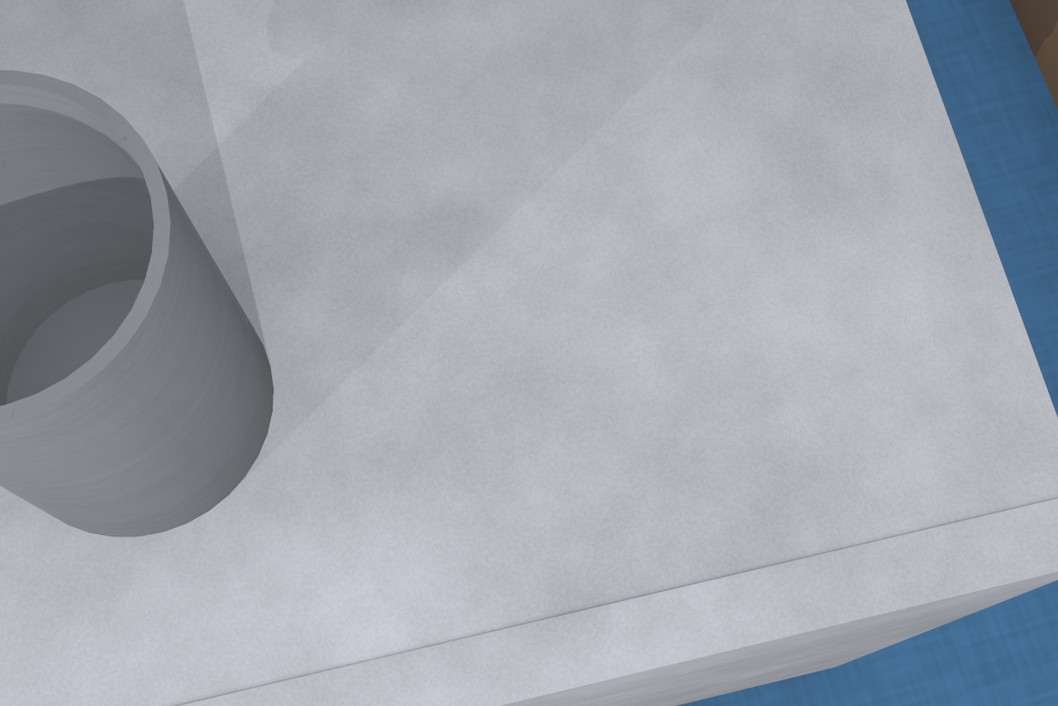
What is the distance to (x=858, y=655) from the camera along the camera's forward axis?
56.2 cm

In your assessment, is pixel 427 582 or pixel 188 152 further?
pixel 188 152

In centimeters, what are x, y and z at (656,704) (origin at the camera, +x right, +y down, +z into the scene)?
(5.2, 14.4, 55.5)

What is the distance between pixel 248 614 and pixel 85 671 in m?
0.040

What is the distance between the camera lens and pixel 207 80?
373 millimetres

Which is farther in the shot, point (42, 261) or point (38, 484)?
point (42, 261)

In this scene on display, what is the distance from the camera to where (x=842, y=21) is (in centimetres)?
38.0

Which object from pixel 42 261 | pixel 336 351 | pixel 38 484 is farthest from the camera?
pixel 336 351

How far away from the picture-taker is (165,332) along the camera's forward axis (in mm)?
252

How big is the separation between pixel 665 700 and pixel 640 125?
10.25 inches

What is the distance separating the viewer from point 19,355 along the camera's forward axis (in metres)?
0.345

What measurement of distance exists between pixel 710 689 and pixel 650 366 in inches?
9.16

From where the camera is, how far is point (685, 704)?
0.625 metres

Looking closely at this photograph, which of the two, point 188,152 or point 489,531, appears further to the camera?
point 188,152

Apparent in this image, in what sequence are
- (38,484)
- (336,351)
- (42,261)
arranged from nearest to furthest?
(38,484), (42,261), (336,351)

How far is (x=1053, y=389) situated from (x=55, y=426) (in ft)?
1.803

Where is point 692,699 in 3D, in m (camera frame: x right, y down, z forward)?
(0.072, 0.153, 0.599)

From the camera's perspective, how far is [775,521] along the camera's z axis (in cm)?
33.6

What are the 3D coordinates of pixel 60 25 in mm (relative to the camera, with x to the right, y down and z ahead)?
(-131, -91, 378)

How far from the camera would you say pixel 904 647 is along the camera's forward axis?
63.4cm

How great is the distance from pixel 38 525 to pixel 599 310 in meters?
0.151

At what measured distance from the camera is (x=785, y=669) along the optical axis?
1.693 feet

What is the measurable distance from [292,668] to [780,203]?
0.173 metres
